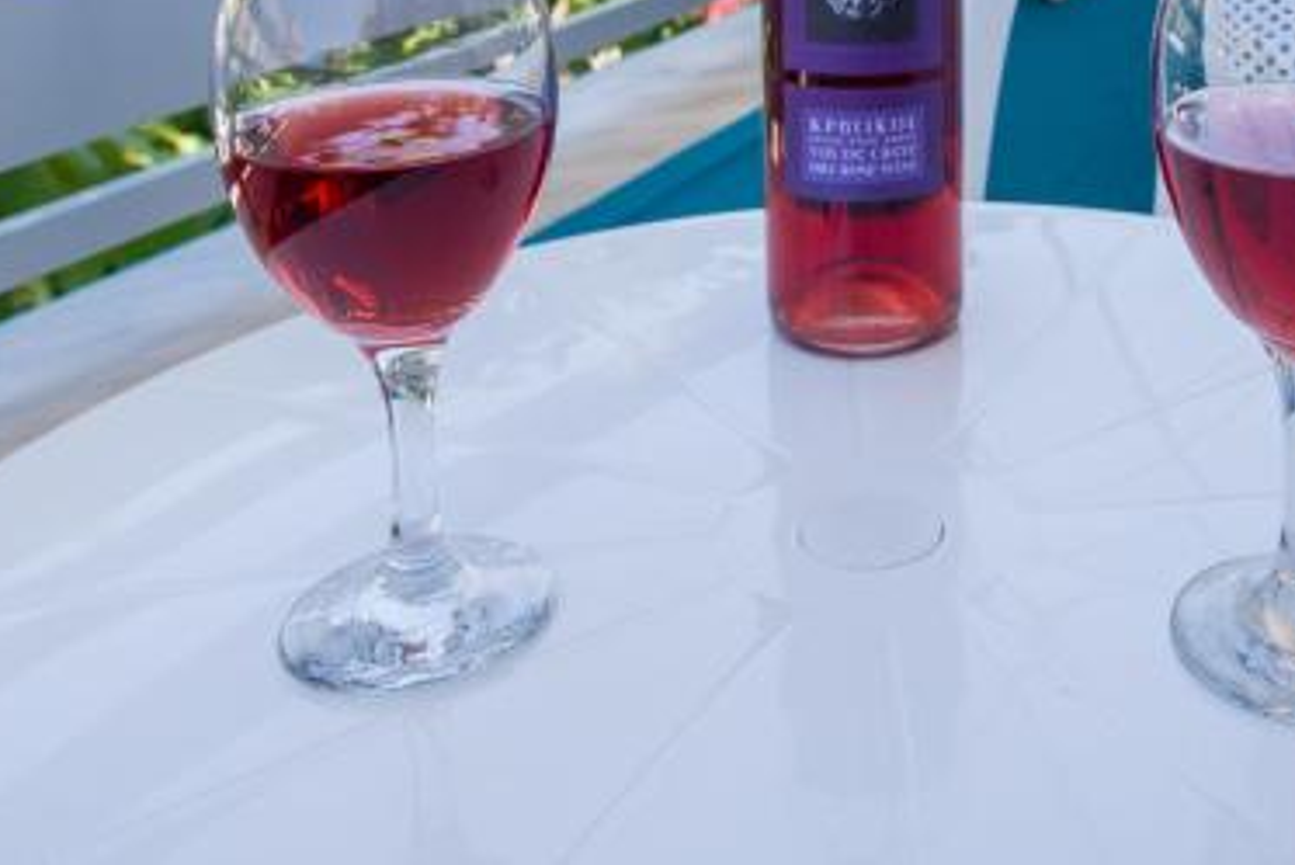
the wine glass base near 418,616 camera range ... 677 mm
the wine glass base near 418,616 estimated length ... 73 mm
